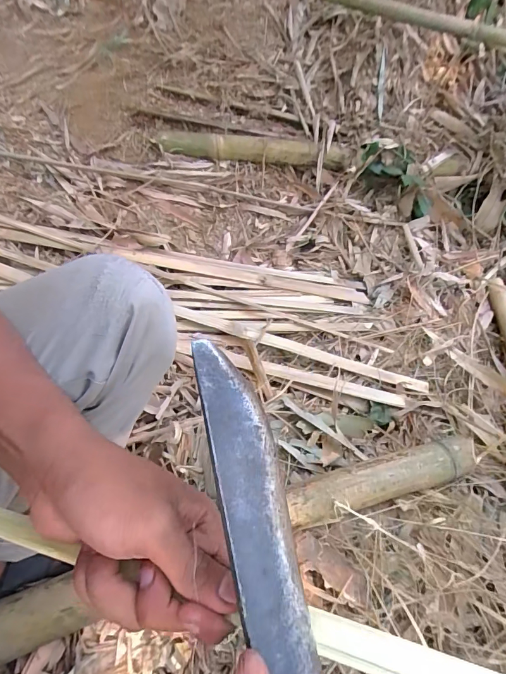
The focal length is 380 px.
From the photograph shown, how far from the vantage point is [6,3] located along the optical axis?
105.3 cm

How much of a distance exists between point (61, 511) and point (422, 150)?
1.225m

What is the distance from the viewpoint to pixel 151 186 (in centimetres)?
95.0

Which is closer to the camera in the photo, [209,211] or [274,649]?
[274,649]

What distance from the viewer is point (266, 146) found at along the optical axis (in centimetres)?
103.5

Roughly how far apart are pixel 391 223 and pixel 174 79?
0.705 meters

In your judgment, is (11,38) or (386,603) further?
(11,38)

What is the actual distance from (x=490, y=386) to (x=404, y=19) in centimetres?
96.9

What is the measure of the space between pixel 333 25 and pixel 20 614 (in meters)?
1.465

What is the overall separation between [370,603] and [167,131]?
43.36 inches

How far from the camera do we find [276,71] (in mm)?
1099

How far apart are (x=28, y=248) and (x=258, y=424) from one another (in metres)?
0.781

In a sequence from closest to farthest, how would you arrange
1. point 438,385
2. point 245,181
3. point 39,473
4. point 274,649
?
point 274,649 → point 39,473 → point 438,385 → point 245,181

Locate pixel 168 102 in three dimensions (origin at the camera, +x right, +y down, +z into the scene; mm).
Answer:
(-222, -619, 993)

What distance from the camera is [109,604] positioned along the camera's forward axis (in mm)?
187

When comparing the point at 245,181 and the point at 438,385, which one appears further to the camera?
the point at 245,181

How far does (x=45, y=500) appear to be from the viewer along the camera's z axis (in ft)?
0.654

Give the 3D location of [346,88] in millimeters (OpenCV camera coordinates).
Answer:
(265, -704, 1075)

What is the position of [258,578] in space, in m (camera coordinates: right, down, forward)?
(0.002, 0.109, 0.172)

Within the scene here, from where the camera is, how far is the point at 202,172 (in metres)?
1.007

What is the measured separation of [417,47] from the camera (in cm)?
110.2

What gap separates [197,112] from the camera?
3.298ft

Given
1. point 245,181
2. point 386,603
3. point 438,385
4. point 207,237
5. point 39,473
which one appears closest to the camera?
point 39,473
